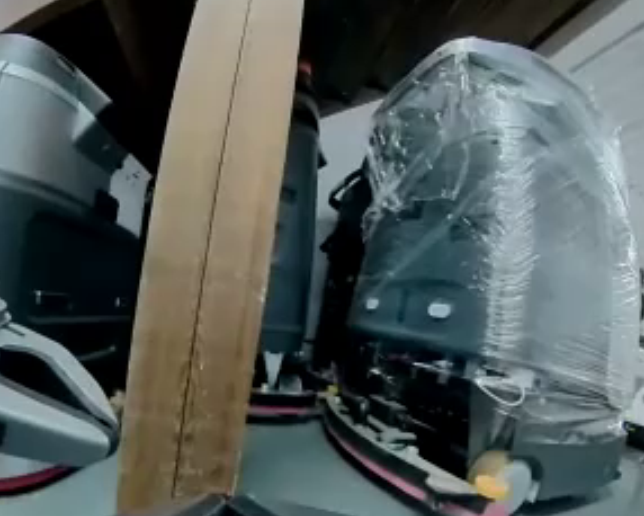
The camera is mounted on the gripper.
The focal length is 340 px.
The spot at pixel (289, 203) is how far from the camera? 104.9 cm.
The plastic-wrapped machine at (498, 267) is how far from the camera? 66.6 cm.
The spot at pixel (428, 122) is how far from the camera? 84.9 cm.
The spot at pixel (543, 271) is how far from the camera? 65.4 cm.
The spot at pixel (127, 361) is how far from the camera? 65.5 cm.
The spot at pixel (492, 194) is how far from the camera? 70.7 cm.
